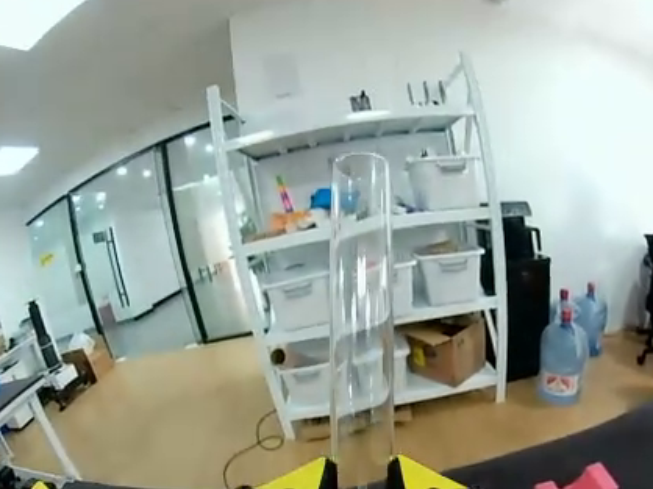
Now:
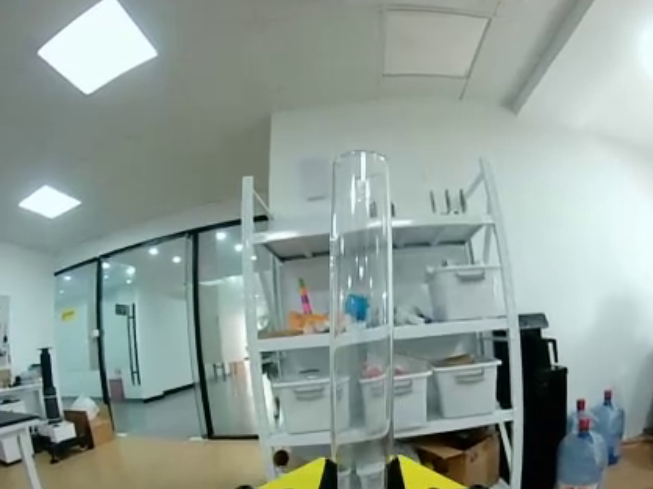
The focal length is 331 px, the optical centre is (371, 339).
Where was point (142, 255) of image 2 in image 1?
[111, 178]
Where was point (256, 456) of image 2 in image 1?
[254, 355]
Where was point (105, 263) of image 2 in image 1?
[75, 196]
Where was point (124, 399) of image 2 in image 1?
[116, 323]
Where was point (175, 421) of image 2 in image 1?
[169, 331]
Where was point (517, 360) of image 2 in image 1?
[500, 249]
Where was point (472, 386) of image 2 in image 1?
[456, 274]
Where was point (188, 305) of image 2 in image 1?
[165, 215]
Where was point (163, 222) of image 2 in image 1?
[127, 141]
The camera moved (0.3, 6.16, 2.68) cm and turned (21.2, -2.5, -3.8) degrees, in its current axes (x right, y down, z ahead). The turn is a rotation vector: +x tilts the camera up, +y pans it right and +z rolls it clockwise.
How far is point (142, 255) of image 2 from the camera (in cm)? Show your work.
Same point in image 1: (111, 178)
Lens distortion: too large to triangulate
Estimated depth ≈ 326.7 cm
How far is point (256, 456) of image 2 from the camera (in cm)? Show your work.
Same point in image 1: (254, 355)
Lens distortion: too large to triangulate
Estimated depth ≈ 263.4 cm
